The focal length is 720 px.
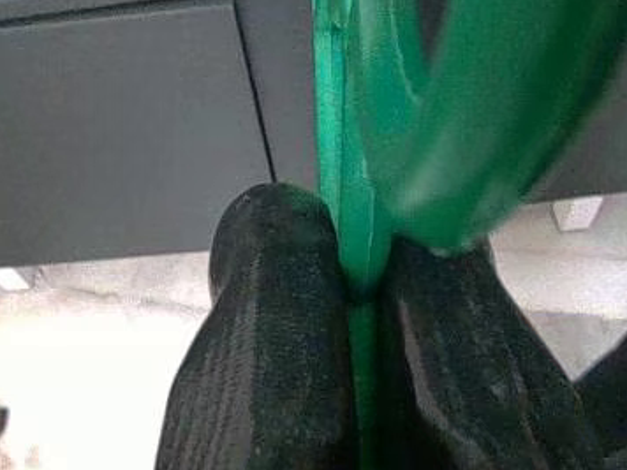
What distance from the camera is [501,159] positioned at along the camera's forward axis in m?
0.07

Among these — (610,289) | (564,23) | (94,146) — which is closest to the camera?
(564,23)

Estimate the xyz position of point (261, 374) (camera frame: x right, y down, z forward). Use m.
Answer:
(-0.004, 0.011, 0.060)

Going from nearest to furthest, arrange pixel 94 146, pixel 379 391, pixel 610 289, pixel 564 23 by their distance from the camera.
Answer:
pixel 564 23 < pixel 379 391 < pixel 94 146 < pixel 610 289

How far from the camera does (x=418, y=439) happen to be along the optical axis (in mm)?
62

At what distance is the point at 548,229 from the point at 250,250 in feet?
3.03

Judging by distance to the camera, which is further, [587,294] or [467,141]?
[587,294]

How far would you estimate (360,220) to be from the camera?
0.255 feet

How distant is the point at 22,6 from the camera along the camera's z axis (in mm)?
428

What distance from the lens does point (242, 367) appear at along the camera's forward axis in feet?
0.20

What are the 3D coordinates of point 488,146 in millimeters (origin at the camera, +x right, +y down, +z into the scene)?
(17, -9, 70)

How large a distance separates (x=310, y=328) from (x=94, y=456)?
887 millimetres

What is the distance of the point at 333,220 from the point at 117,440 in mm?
867

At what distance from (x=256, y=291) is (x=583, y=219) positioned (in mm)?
903

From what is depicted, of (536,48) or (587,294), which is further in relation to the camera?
(587,294)

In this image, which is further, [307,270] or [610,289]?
[610,289]

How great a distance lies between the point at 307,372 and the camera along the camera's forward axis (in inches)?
2.42

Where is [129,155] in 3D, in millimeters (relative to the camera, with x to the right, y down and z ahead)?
(-147, -63, 562)

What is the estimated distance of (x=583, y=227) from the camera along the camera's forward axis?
36.56 inches

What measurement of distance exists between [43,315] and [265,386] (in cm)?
98.0

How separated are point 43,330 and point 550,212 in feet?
2.27

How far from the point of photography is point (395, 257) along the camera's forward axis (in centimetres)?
7.6

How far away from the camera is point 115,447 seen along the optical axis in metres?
0.88
